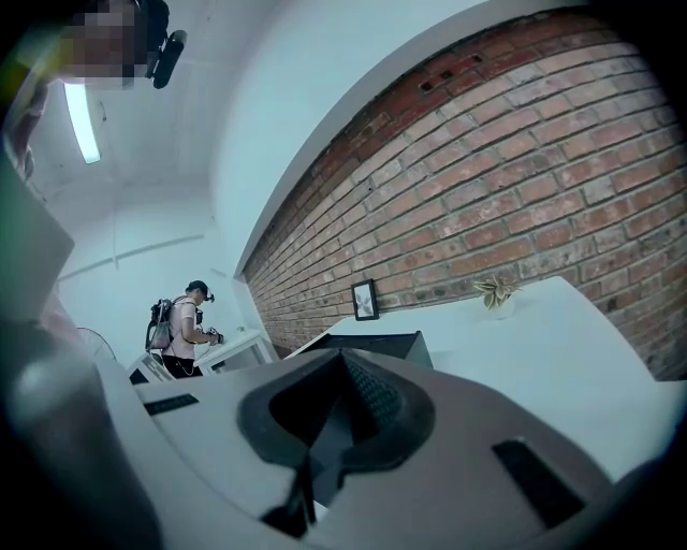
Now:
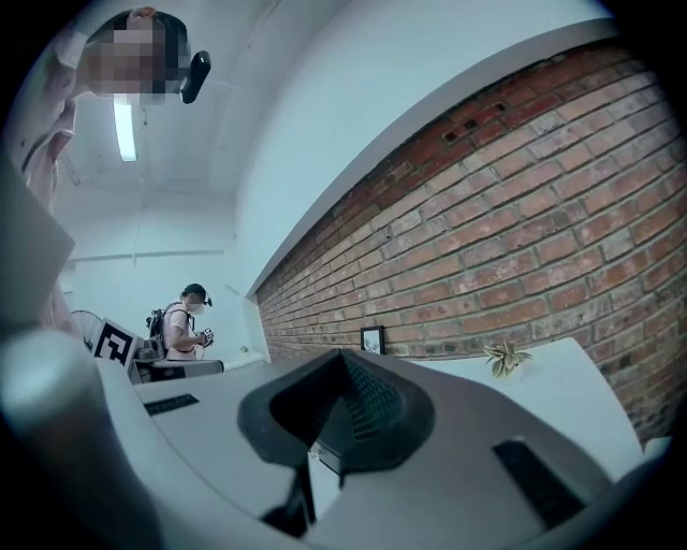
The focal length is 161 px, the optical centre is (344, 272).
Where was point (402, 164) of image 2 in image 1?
[378, 116]
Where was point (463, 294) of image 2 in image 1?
[448, 238]
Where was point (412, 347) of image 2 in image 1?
[403, 296]
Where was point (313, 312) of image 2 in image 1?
[303, 278]
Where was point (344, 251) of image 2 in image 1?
[326, 211]
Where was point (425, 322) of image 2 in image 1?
[413, 269]
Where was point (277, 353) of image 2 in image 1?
[273, 328]
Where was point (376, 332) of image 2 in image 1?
[366, 286]
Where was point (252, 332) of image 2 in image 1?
[246, 311]
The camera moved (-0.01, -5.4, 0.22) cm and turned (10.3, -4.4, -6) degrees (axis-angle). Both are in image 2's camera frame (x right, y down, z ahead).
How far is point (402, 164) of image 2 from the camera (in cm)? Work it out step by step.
Same point in image 1: (378, 116)
Lens distortion: too large to triangulate
Depth: about 48.0 cm
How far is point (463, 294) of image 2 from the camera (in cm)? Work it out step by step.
Same point in image 1: (448, 238)
Lens distortion: too large to triangulate
Depth: about 38.4 cm
